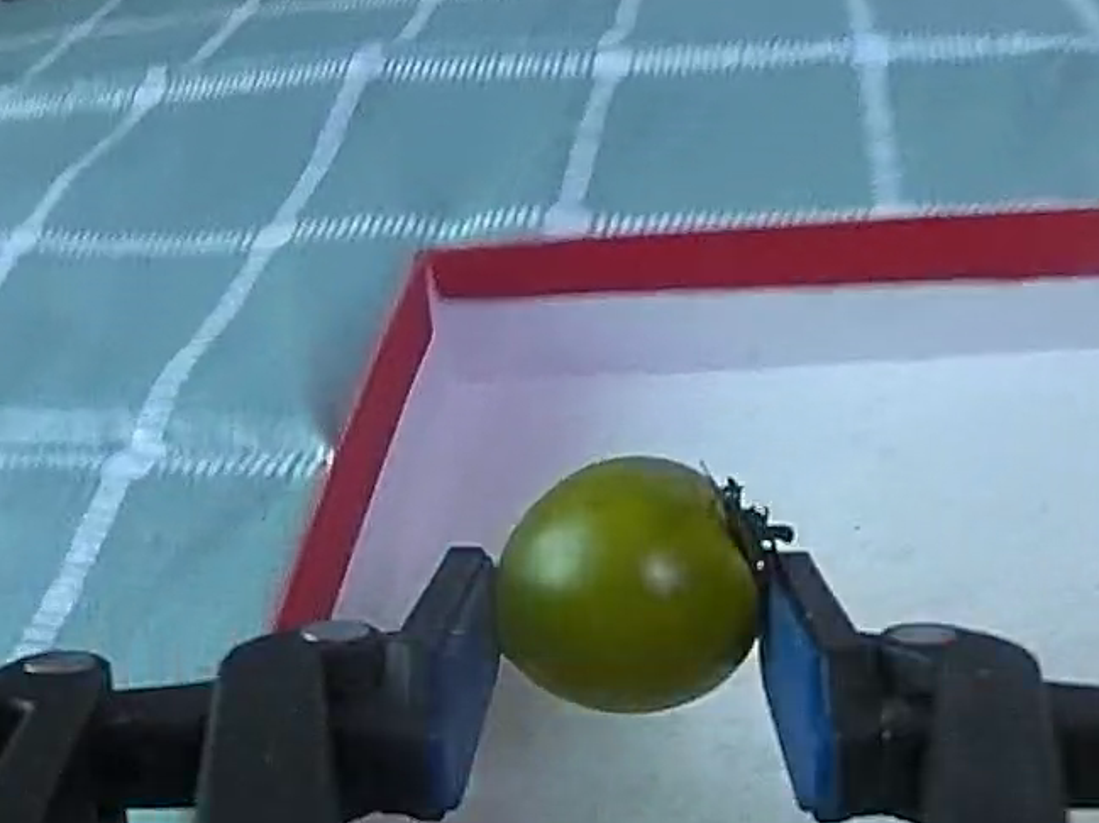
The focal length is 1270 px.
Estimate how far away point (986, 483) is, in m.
0.244
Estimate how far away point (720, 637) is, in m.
0.134
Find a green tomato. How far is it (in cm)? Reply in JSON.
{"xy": [629, 578], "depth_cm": 13.2}
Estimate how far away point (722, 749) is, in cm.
19.8
